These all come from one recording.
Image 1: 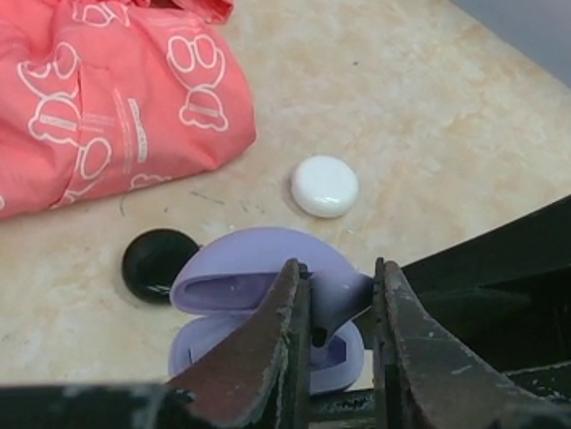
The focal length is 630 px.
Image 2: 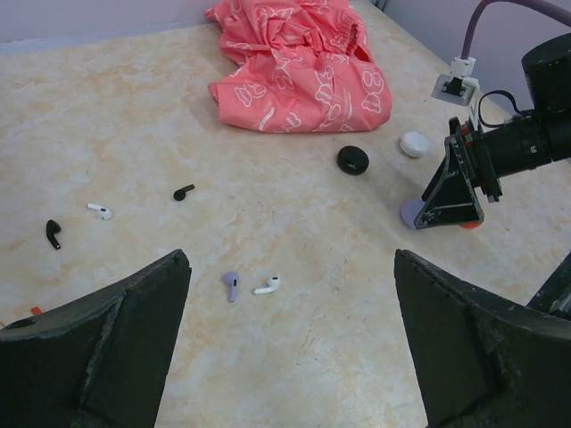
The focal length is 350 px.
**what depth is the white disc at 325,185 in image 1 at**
roughly 44.6 cm

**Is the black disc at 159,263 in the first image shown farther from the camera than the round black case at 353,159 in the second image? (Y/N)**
N

